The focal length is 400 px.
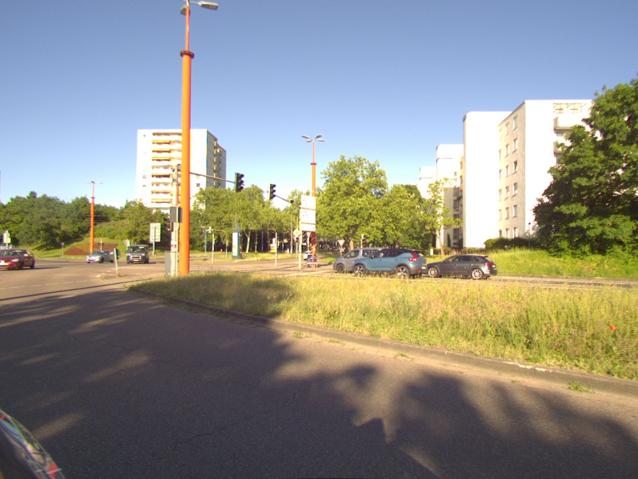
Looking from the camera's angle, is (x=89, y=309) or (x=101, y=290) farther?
(x=101, y=290)

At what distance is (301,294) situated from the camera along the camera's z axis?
9195 millimetres

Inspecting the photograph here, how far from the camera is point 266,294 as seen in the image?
31.5 ft

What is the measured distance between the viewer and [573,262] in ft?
93.7

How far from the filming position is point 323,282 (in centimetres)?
1107

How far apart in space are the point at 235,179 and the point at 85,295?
14.0 meters

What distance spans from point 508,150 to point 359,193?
21.4 metres

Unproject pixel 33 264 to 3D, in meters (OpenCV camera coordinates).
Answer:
(-21.46, 1.84, 30.99)

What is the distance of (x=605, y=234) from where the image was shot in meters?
26.4

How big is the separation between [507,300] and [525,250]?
3856 centimetres

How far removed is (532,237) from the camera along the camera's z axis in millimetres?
40009

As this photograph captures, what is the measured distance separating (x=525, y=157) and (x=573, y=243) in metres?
20.5

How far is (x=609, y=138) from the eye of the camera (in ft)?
79.7

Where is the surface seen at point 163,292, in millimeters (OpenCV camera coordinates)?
(-4393, 1454, 11487)

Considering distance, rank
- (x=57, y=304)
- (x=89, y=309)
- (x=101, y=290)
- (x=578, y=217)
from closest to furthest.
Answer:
(x=89, y=309)
(x=57, y=304)
(x=101, y=290)
(x=578, y=217)

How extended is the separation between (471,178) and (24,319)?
56831 mm

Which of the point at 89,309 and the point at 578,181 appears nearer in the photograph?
the point at 89,309

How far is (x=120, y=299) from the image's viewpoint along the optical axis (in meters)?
11.3

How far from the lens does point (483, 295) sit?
244 inches

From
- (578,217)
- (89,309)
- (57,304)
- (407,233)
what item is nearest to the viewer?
(89,309)

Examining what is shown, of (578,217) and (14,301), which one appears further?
(578,217)

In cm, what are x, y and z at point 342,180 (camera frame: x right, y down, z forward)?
(362, -866, 5967)

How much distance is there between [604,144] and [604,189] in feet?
10.0
